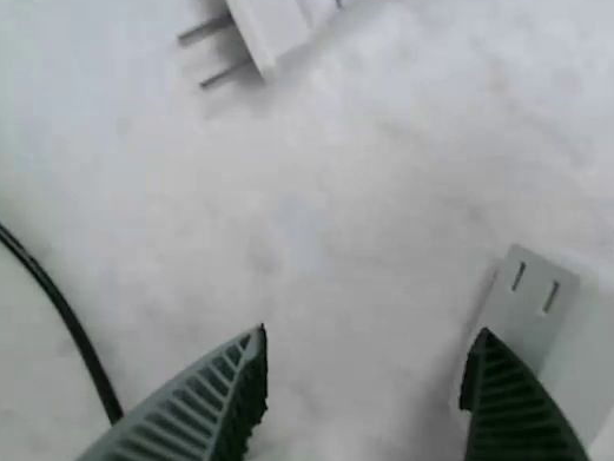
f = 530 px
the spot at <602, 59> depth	121 mm
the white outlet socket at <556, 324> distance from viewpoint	117 mm
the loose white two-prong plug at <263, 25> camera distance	120 mm
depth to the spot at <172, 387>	103 mm
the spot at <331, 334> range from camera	135 mm
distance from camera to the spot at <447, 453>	139 mm
